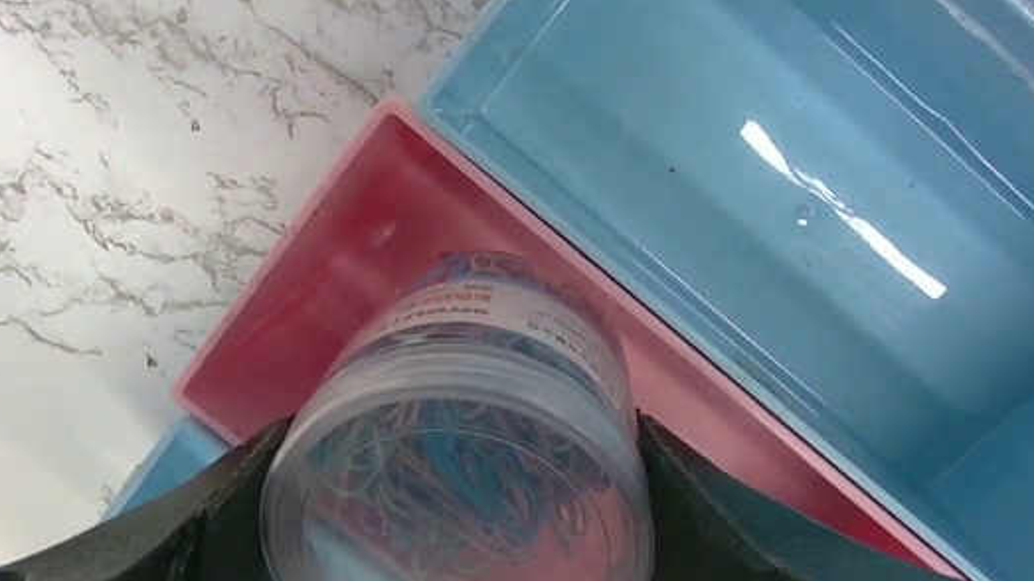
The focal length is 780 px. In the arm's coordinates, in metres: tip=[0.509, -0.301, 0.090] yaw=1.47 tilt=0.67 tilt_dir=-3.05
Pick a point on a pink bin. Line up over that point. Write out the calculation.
Pink bin: at (404, 200)
Going straight down, the gripper lands at: (461, 429)
Gap right in the picture: about -0.026 m
Gap up in the picture: about 0.040 m
Picture right, in the arm's axes = (cos(yaw), sin(yaw)) = (cos(1.47), sin(1.47)) = (0.101, 0.995)
Picture up, in the arm's axes = (-sin(yaw), cos(yaw)) = (-0.995, 0.101)
Move = gap right * picture right + gap up * picture up = -0.026 * (0.101, 0.995) + 0.040 * (-0.995, 0.101) = (-0.042, -0.022) m
Goal = tip + move = (0.509, -0.301) + (-0.042, -0.022) = (0.467, -0.323) m
Length of the move = sqrt((-0.042)^2 + (-0.022)^2) = 0.047 m
Already lined up (within 0.02 m)? 0.047 >= 0.02, so no
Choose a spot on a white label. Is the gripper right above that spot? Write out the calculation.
White label: at (501, 305)
Going straight down, the gripper lands at: (461, 429)
Gap right in the picture: about 0.009 m
Gap up in the picture: about 0.027 m
Picture right, in the arm's axes = (cos(yaw), sin(yaw)) = (cos(1.47), sin(1.47)) = (0.101, 0.995)
Picture up, in the arm's axes = (-sin(yaw), cos(yaw)) = (-0.995, 0.101)
Move = gap right * picture right + gap up * picture up = 0.009 * (0.101, 0.995) + 0.027 * (-0.995, 0.101) = (-0.026, 0.012) m
Goal = tip + move = (0.509, -0.301) + (-0.026, 0.012) = (0.483, -0.289) m
Length of the move = sqrt((-0.026)^2 + 0.012^2) = 0.029 m
Lined up (within 0.02 m)? 0.029 >= 0.02, so no
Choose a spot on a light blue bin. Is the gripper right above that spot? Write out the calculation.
Light blue bin: at (756, 78)
Going straight down, the gripper lands at: (461, 429)
Gap right in the picture: about 0.062 m
Gap up in the picture: about 0.070 m
Picture right, in the arm's axes = (cos(yaw), sin(yaw)) = (cos(1.47), sin(1.47)) = (0.101, 0.995)
Picture up, in the arm's axes = (-sin(yaw), cos(yaw)) = (-0.995, 0.101)
Move = gap right * picture right + gap up * picture up = 0.062 * (0.101, 0.995) + 0.070 * (-0.995, 0.101) = (-0.063, 0.069) m
Goal = tip + move = (0.509, -0.301) + (-0.063, 0.069) = (0.446, -0.232) m
Length of the move = sqrt((-0.063)^2 + 0.069^2) = 0.093 m
Lined up (within 0.02 m)? 0.093 >= 0.02, so no
